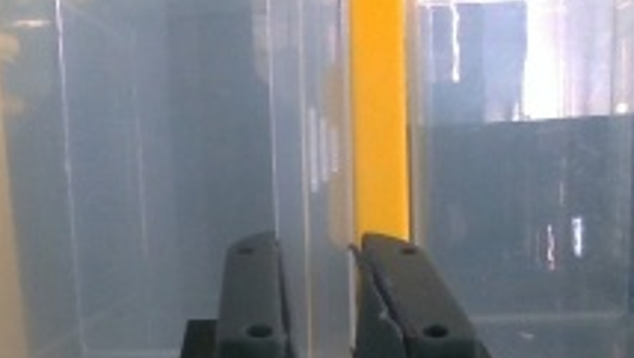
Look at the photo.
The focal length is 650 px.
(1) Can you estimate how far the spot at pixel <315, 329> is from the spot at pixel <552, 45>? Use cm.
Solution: 14.0cm.
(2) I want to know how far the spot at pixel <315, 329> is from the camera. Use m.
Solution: 0.093m.
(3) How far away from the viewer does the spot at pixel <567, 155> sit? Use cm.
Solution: 19.9cm.
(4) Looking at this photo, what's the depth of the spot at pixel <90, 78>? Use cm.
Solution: 14.3cm.
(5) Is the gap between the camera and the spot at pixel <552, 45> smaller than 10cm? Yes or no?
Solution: No.
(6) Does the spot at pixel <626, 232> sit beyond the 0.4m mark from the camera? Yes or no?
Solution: No.
